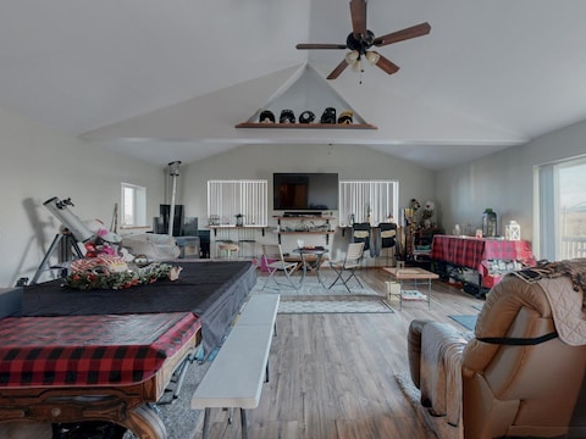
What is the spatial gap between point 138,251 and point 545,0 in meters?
4.89

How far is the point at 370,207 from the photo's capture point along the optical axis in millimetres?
7239

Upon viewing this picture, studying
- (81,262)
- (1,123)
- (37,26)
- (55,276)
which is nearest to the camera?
(81,262)

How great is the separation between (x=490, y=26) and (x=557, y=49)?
64cm

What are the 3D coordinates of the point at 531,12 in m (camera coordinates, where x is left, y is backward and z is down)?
(-2.03, -2.37, -1.75)

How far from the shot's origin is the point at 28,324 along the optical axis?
1216 millimetres

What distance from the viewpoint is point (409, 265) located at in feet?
21.7

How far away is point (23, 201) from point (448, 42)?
501cm

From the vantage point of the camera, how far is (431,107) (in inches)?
167

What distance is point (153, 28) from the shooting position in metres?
2.84

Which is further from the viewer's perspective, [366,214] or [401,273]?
[366,214]

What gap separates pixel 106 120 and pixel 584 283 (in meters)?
5.01

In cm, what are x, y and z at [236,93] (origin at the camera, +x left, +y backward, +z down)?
(81, -431, -184)

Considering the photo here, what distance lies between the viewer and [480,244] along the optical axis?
4433mm

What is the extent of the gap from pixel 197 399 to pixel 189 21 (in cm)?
322

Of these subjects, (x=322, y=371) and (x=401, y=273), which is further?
(x=401, y=273)

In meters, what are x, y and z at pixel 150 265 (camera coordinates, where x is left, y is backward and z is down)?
(1.11, -2.35, 0.36)

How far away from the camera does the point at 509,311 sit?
111 centimetres

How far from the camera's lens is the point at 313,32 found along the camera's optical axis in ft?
12.0

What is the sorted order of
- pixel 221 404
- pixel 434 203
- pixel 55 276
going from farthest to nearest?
pixel 434 203 → pixel 55 276 → pixel 221 404

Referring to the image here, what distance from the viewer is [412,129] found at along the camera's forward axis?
423 cm

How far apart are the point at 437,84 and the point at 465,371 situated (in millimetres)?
3665

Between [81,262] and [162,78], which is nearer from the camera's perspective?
[81,262]
